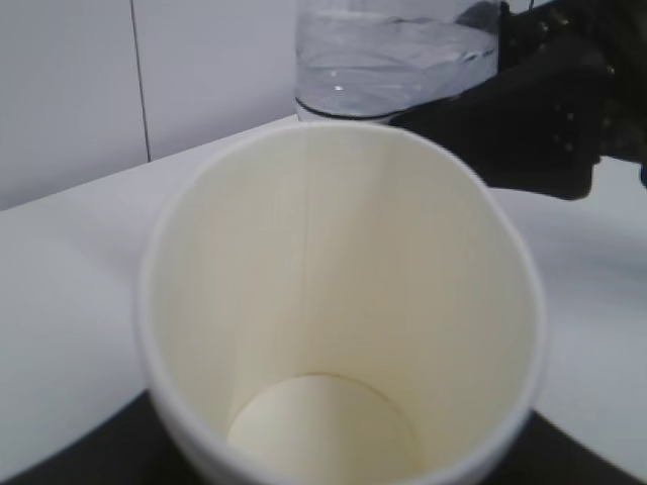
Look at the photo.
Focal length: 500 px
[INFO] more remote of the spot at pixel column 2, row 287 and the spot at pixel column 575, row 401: The spot at pixel column 2, row 287
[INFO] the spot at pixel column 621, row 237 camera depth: 0.376m
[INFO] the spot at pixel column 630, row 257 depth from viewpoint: 0.351m
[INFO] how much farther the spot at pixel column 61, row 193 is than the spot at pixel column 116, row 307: 0.102m
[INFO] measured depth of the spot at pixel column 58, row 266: 0.287m
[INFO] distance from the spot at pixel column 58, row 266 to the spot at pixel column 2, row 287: 0.029m
